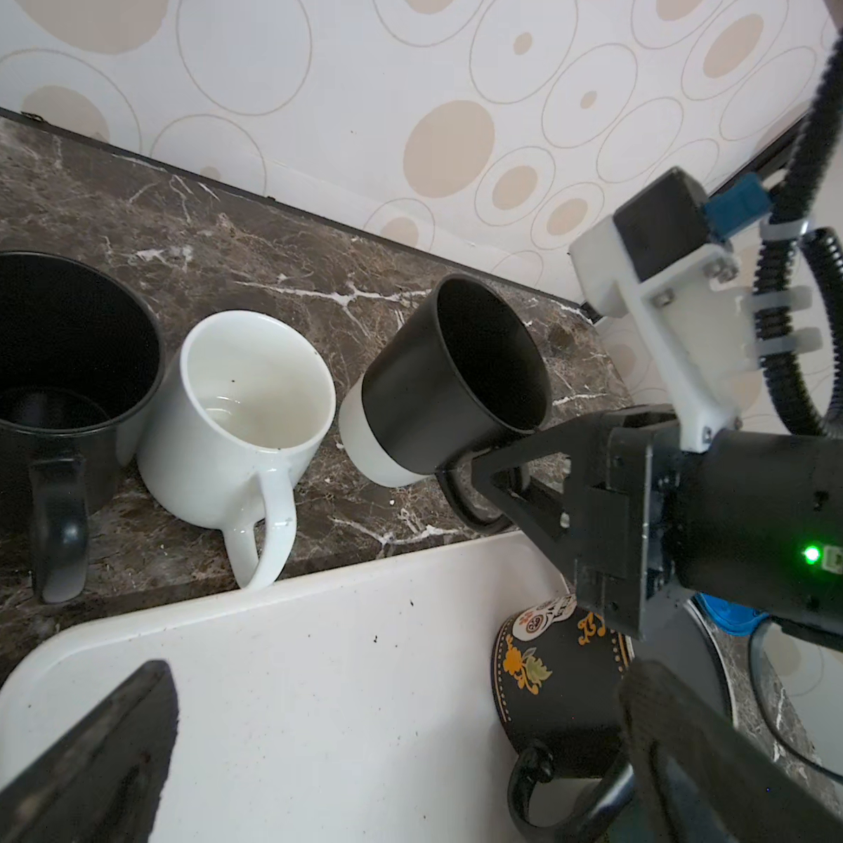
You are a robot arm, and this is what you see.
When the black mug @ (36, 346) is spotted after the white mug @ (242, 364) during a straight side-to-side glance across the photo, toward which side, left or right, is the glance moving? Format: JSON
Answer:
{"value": "left"}
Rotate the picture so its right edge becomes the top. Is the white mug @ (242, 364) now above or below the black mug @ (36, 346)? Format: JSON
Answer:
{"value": "above"}
